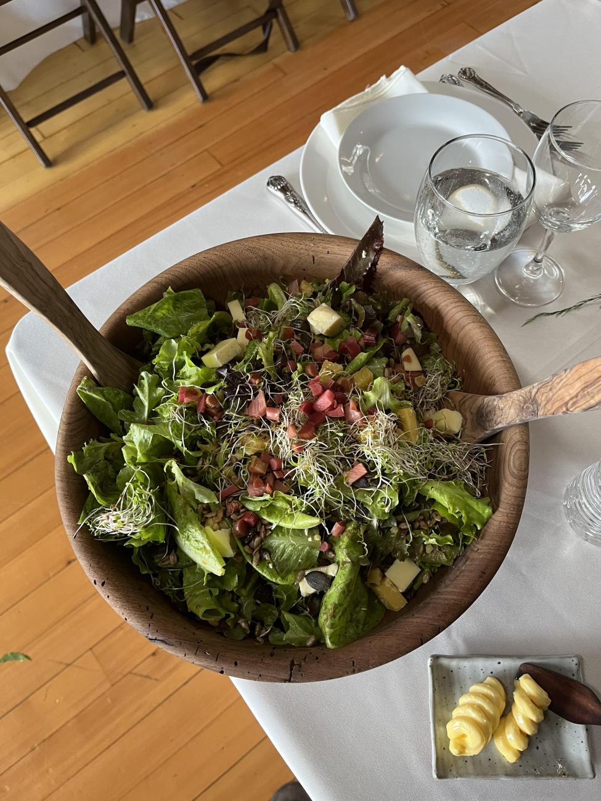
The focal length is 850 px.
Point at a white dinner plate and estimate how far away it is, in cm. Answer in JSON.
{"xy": [350, 207], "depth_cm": 85.6}
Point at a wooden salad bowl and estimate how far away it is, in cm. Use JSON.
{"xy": [433, 595], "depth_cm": 67.1}
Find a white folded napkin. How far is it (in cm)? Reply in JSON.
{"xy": [366, 99], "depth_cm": 91.1}
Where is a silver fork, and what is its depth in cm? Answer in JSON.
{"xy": [515, 106], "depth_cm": 90.9}
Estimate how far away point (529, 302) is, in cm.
82.4
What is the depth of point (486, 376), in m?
0.726
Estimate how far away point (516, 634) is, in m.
0.729
